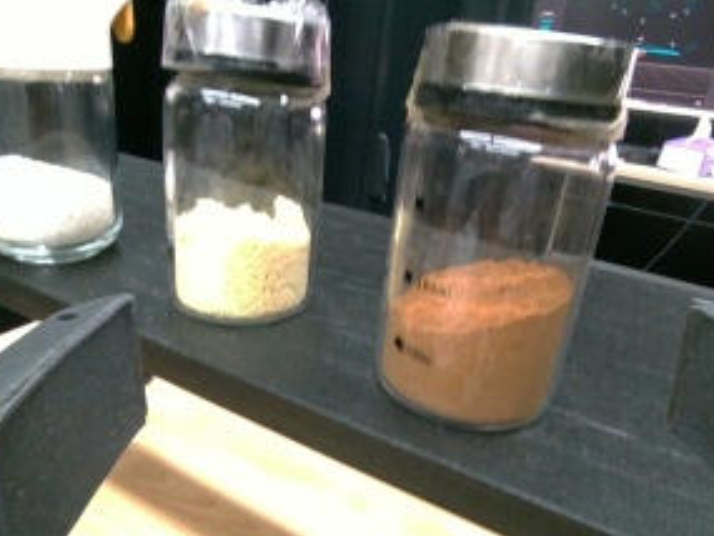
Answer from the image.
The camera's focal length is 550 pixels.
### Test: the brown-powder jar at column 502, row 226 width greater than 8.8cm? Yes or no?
No.

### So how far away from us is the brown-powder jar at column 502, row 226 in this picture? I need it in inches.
5.3in.

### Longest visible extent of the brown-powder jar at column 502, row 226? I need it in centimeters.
10.4cm.

